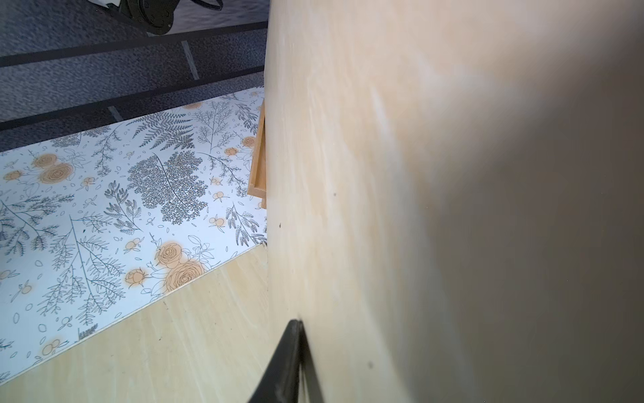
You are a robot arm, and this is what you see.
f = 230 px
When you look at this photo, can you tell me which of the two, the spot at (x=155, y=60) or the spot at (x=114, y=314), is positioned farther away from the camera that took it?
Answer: the spot at (x=155, y=60)
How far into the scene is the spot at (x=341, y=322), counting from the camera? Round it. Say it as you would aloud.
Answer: six centimetres
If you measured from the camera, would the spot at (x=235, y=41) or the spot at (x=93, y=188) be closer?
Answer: the spot at (x=93, y=188)
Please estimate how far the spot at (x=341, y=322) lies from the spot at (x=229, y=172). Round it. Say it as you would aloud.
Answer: thirty-six centimetres
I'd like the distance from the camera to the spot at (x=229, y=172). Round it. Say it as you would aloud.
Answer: thirty-seven centimetres
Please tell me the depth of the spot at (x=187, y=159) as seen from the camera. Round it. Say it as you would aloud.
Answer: thirty-eight centimetres
